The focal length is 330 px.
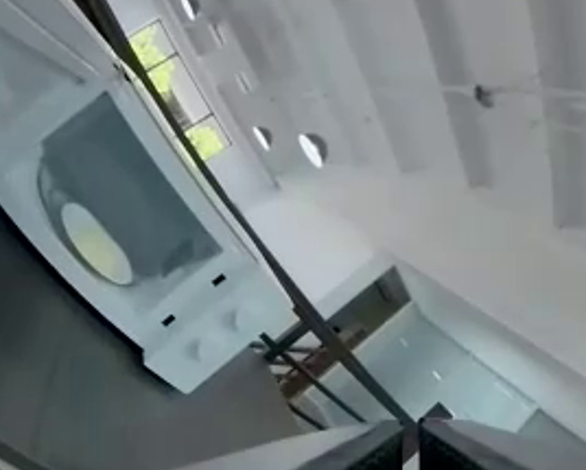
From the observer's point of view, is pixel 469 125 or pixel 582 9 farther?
pixel 469 125

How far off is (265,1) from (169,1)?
229.5 cm

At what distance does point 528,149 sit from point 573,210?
830mm

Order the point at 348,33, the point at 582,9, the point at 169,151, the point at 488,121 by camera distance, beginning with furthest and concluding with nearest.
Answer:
1. the point at 348,33
2. the point at 488,121
3. the point at 582,9
4. the point at 169,151

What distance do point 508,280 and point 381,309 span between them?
2850mm

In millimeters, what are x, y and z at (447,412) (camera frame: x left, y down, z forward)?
(-1203, 1517, 2341)

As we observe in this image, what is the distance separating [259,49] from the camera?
6701mm

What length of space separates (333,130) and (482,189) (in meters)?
3.333

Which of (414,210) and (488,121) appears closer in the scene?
(488,121)

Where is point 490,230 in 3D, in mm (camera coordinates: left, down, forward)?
(-2350, -81, 3503)

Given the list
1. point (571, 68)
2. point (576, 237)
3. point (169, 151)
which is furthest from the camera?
point (576, 237)

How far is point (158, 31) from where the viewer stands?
6984 mm

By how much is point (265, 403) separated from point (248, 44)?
7172 mm

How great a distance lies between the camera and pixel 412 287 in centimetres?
499.3

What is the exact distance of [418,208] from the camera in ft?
15.212

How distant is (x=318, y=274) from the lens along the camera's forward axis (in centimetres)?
510.1

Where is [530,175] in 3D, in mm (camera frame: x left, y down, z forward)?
(-2474, -700, 2905)

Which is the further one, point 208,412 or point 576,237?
point 576,237

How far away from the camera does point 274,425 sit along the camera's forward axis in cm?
86.2

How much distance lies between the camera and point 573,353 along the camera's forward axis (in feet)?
6.494

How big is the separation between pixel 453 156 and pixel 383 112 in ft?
4.476

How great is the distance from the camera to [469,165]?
3780 millimetres

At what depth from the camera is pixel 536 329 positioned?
2.361 meters
